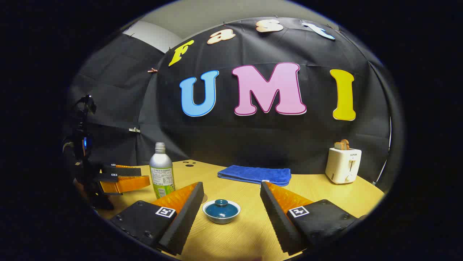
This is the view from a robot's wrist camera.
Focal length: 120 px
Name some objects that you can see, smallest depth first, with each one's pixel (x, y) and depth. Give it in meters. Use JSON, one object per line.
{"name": "teal lidded bowl", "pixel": [219, 211], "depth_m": 0.192}
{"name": "silver green bottle", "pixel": [161, 165], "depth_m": 0.226}
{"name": "blue towel", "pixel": [281, 177], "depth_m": 0.481}
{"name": "pink letter M", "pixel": [283, 79], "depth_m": 0.495}
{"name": "blue letter U", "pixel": [188, 106], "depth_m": 0.796}

